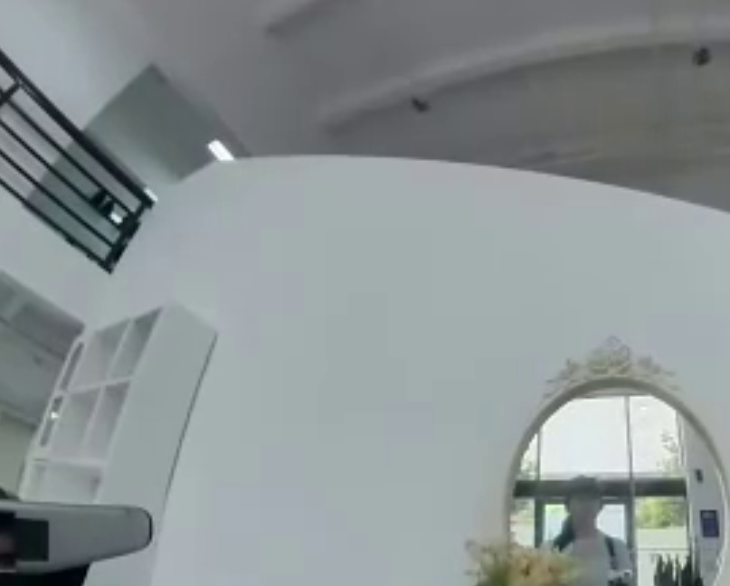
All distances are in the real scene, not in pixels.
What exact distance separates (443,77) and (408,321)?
14.740ft

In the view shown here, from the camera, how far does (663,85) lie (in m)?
3.799

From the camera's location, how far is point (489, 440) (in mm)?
828

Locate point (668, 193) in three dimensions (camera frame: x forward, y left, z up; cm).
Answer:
(464.9, -395.3, 161.5)

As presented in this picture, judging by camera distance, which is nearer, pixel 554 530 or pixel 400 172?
pixel 554 530

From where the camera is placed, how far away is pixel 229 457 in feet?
4.257

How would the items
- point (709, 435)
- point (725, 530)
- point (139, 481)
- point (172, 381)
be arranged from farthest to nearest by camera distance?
point (172, 381), point (139, 481), point (709, 435), point (725, 530)

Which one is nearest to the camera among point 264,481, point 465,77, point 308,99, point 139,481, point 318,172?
point 264,481

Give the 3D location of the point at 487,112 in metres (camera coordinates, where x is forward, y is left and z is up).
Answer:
(4.927, -1.363, 2.281)

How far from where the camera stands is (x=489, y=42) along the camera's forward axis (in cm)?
441.1

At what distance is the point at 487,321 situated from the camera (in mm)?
1033

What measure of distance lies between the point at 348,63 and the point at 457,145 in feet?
5.485

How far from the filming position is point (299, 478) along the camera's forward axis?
1.078m

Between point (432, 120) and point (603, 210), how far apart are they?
4613 millimetres

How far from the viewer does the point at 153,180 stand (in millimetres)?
5689

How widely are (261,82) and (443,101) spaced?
6.985 feet

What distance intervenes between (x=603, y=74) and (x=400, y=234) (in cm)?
423.6

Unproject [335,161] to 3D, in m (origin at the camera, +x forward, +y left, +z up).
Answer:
(2.133, 0.160, 0.648)

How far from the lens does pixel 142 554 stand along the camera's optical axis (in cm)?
123.5

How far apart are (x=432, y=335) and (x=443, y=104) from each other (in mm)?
4698

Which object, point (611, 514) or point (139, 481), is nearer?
point (611, 514)

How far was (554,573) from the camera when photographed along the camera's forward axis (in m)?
0.533

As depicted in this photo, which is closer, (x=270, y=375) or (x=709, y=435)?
(x=709, y=435)
